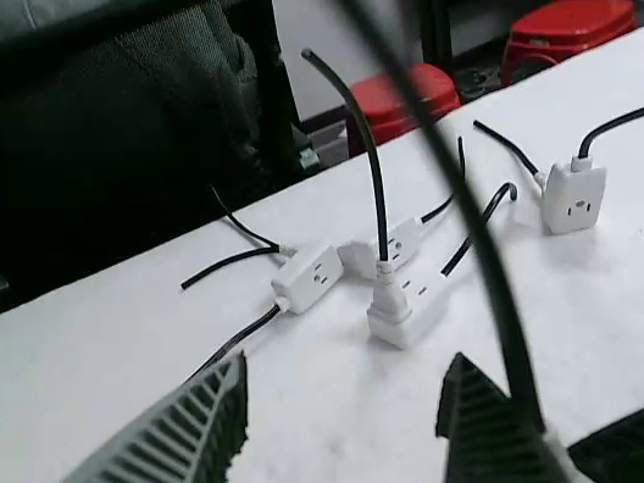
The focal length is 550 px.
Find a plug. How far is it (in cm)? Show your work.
Position in the image: (311, 271)
Edges: (279, 303), (334, 248)
Size in pixels = √((334 − 279)² + (303 − 248)²) = 78 px
Real size ≈ 4.6 cm
Distance from the camera = focal length × real size / size in pixels = 550 × 4.6 / 78 = 32.4 cm
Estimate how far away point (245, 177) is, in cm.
65.6
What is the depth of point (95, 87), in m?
0.538
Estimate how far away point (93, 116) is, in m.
0.553
